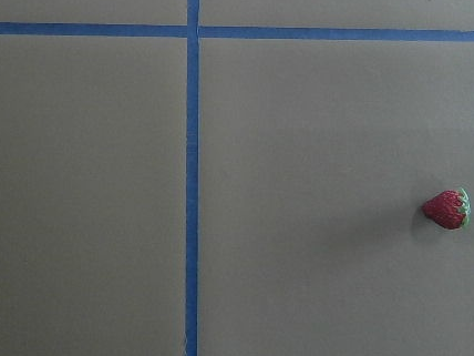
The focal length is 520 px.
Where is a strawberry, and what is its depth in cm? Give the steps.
Position in the image: (445, 210)
Opposite edges: (422, 215), (470, 206)
Size in the image = √((470 − 422)² + (215 − 206)²) = 49 px
Actual size ≈ 3.9 cm
Depth = focal length × actual size ÷ size in the image = 520 × 3.9 ÷ 49 = 41.4 cm
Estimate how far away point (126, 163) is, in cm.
42.1
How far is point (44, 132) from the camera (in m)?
0.417
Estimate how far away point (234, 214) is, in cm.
42.7
